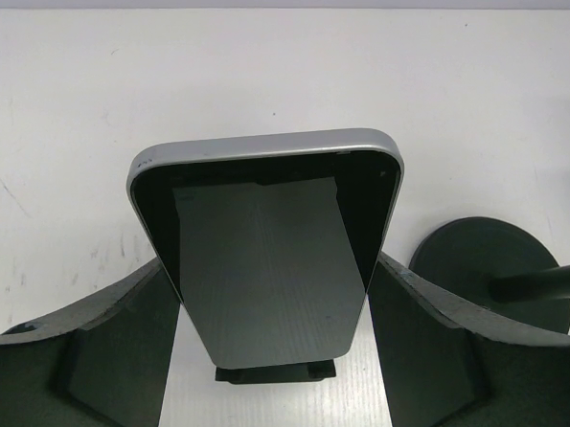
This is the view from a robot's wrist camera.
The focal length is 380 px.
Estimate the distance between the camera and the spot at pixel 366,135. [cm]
8.8
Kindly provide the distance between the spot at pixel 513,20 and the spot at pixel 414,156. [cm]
18.4
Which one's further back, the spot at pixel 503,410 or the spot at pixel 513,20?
spot at pixel 513,20
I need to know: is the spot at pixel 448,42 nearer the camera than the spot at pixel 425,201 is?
No
